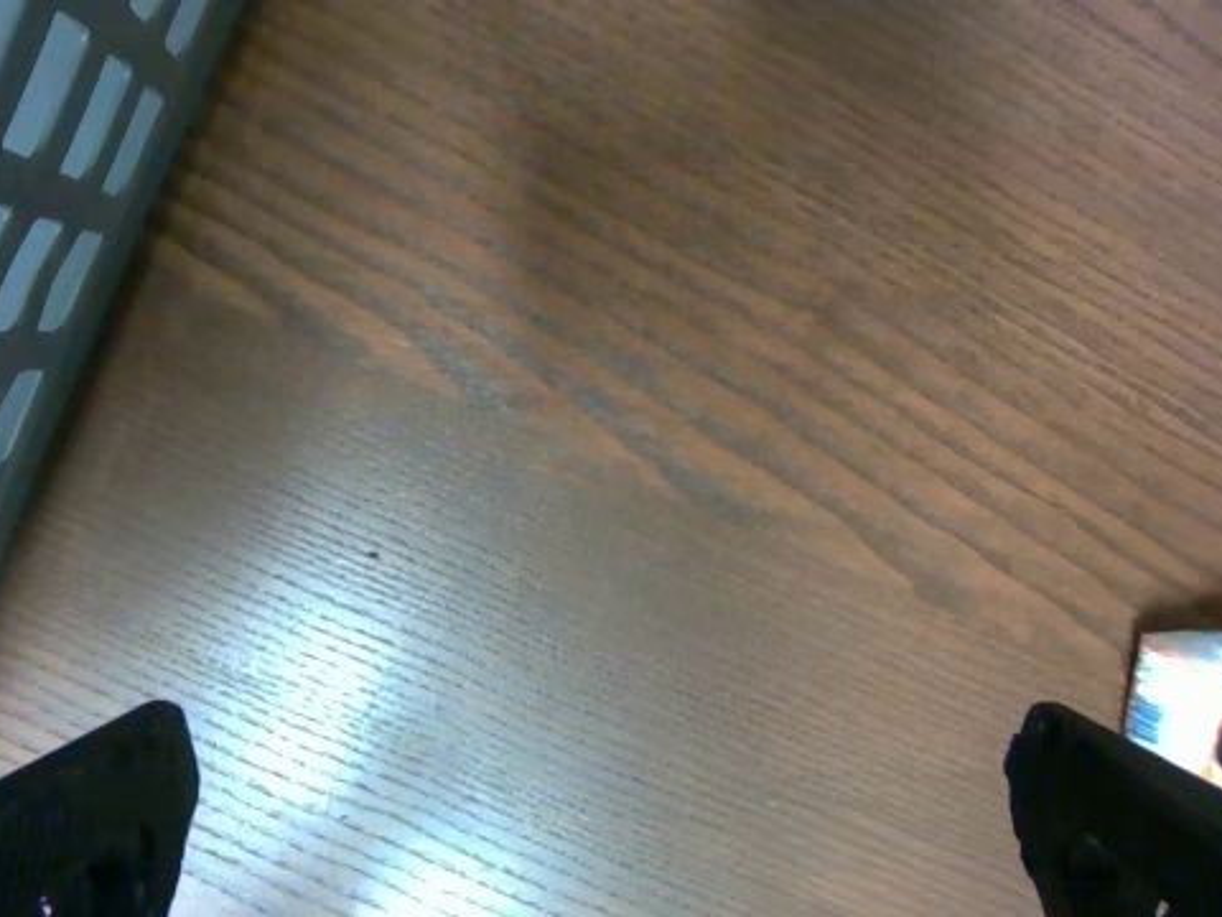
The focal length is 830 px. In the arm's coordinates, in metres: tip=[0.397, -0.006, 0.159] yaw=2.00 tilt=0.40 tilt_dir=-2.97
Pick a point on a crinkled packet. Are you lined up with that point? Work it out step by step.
Crinkled packet: at (1213, 676)
Where the gripper would land: (535, 531)
Offset right in the picture ~ 0.217 m
Offset up in the picture ~ -0.045 m
Picture right, in the arm's axes = (cos(yaw), sin(yaw)) = (cos(2.00), sin(2.00)) = (-0.416, 0.909)
Picture up, in the arm's axes = (-sin(yaw), cos(yaw)) = (-0.909, -0.416)
Move = offset right * picture right + offset up * picture up = 0.217 * (-0.416, 0.909) + (-0.045) * (-0.909, -0.416) = (-0.049, 0.216) m
New position = tip + move = (0.397, -0.006) + (-0.049, 0.216) = (0.348, 0.210) m
Distance to move = sqrt((-0.049)**2 + 0.216**2) = 0.221 m
Lined up (within 0.02 m)? 0.221 >= 0.02, so no
